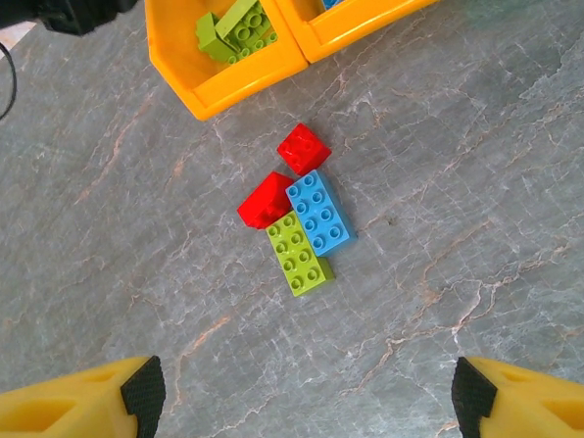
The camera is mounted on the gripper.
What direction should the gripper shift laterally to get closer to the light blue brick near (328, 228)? Right
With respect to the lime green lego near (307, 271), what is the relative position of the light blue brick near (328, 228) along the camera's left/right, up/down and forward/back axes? 17 mm right, 34 mm up, 1 mm back
